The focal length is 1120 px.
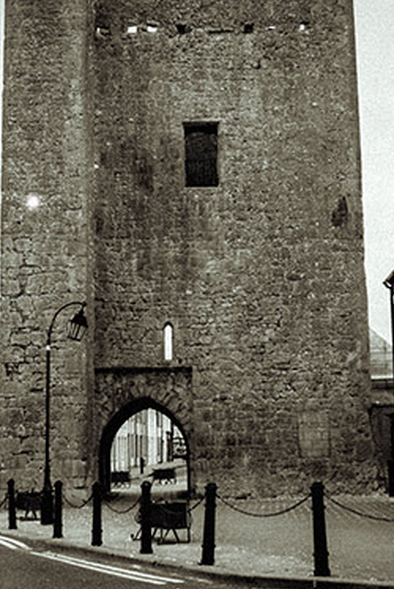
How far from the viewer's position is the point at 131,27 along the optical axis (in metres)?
31.6

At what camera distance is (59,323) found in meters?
28.0

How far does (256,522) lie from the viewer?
20849 mm

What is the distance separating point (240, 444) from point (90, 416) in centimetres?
418

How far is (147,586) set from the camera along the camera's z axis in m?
11.4

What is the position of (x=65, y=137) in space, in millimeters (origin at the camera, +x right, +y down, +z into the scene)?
(-3419, -4074, 28829)

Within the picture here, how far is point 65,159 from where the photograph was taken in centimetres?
2871

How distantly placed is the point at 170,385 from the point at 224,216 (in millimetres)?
4912

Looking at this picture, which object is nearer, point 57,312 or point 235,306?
point 57,312

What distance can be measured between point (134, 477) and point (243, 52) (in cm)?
3170

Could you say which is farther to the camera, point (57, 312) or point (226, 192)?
point (226, 192)

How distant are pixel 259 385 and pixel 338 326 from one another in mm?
2701

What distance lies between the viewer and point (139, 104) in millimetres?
31304

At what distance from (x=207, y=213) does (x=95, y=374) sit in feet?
17.8

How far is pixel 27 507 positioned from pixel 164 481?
29.6m

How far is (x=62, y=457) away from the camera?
91.0ft

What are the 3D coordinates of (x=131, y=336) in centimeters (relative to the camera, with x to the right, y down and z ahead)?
(-179, 113, 3054)

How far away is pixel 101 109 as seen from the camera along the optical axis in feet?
102

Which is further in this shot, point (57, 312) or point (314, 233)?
point (314, 233)

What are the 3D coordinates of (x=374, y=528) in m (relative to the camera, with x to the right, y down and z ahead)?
(2.84, 3.74, 18.14)

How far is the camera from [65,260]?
1109 inches
